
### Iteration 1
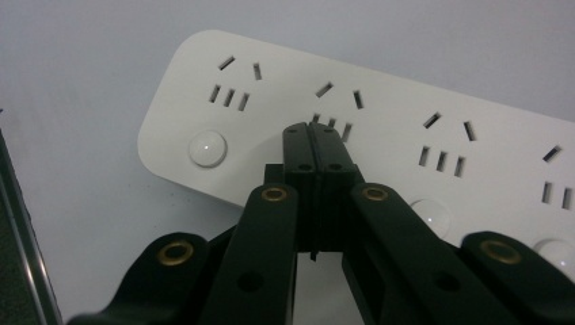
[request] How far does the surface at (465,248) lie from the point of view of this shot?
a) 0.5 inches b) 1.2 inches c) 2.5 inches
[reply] c

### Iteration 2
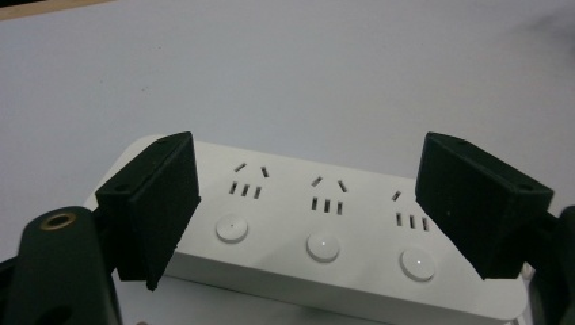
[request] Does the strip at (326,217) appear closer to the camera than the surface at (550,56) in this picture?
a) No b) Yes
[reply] b
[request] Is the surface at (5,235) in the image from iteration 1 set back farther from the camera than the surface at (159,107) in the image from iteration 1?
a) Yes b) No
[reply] a
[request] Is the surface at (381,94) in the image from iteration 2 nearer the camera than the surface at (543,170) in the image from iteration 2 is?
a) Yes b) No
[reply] b
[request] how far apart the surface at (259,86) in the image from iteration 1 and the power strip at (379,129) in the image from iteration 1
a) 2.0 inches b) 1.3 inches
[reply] a
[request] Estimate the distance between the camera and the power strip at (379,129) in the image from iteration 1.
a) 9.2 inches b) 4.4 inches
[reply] b
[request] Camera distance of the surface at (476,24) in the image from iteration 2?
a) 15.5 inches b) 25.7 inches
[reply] a
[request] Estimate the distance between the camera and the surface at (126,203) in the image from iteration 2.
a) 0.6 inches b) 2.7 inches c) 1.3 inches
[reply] b
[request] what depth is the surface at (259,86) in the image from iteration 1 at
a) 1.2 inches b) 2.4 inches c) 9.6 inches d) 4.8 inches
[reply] d
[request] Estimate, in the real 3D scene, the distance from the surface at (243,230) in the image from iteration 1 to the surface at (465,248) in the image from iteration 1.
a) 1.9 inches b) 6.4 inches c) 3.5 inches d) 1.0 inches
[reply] a
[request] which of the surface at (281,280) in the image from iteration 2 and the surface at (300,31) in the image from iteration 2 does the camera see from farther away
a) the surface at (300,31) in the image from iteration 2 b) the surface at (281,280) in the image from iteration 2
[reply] a
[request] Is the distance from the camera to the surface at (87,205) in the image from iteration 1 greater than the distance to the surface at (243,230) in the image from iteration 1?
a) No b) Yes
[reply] b
